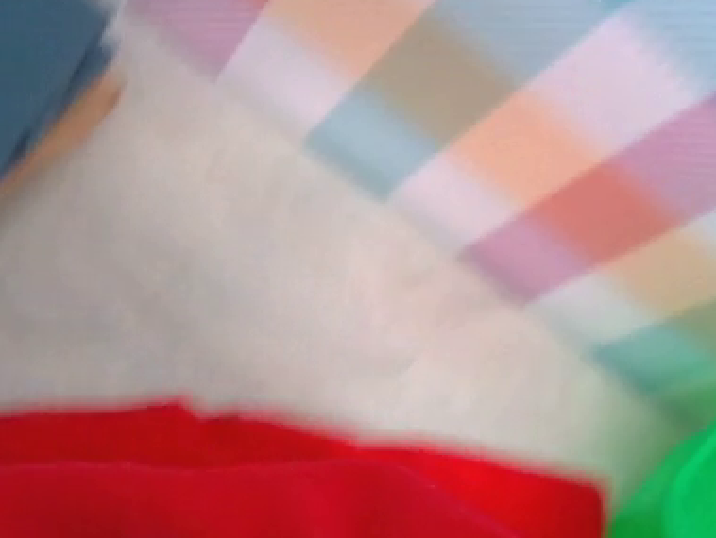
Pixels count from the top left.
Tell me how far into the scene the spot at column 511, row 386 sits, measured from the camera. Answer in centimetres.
Around 64.6 centimetres
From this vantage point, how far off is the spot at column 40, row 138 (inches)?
Around 16.7 inches
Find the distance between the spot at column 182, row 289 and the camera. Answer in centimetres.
Around 50.9 centimetres
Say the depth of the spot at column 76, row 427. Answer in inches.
Around 16.8 inches
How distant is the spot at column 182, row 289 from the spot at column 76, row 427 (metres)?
Around 0.121 metres
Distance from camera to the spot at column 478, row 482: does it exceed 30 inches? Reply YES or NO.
NO
